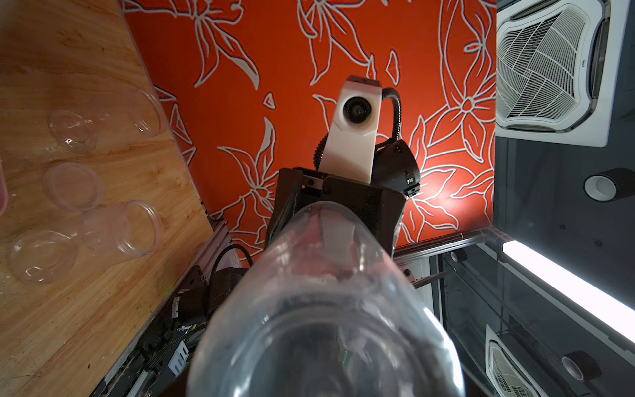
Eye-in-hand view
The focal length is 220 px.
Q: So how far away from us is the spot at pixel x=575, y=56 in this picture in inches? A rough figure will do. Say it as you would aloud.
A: fifty-one inches
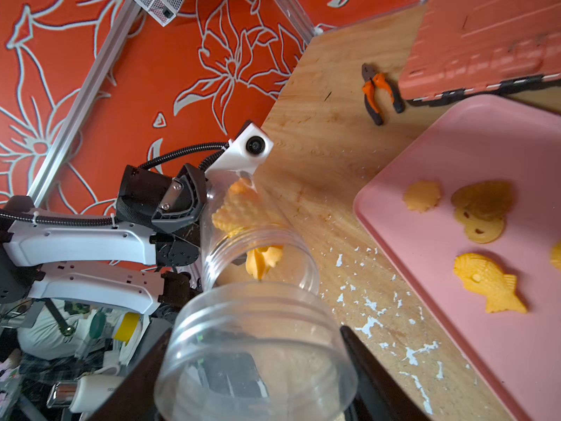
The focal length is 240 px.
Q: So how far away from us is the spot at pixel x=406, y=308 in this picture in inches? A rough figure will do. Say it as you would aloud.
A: twelve inches
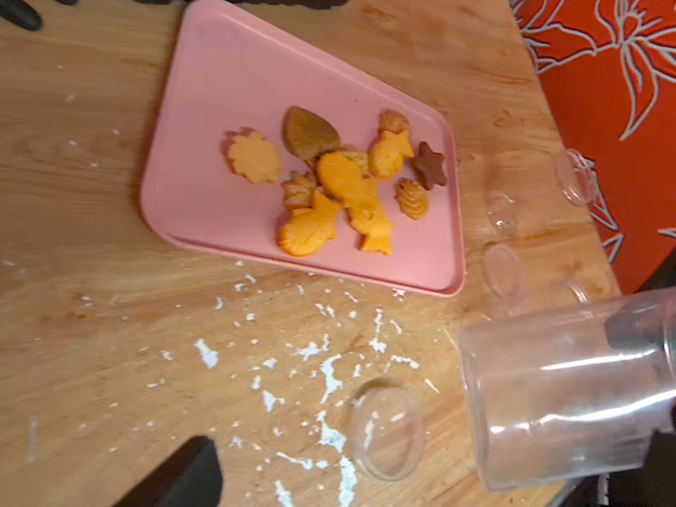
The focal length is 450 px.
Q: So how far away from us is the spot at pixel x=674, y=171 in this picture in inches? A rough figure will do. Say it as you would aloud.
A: twenty-five inches
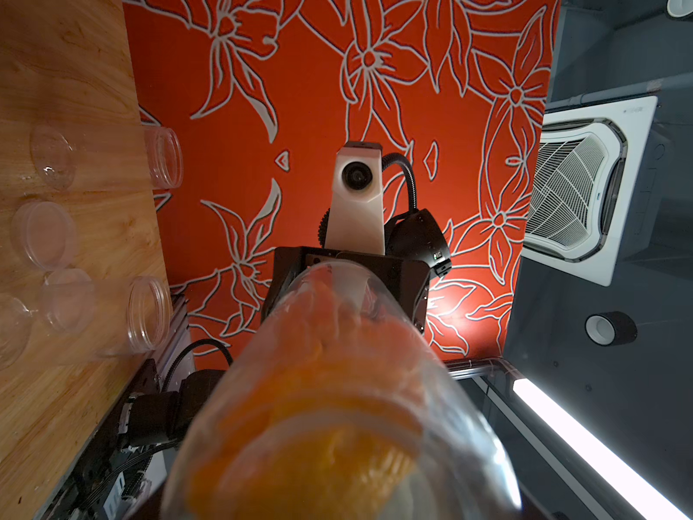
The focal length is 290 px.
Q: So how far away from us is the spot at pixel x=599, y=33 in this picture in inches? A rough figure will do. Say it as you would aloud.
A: eighty-six inches
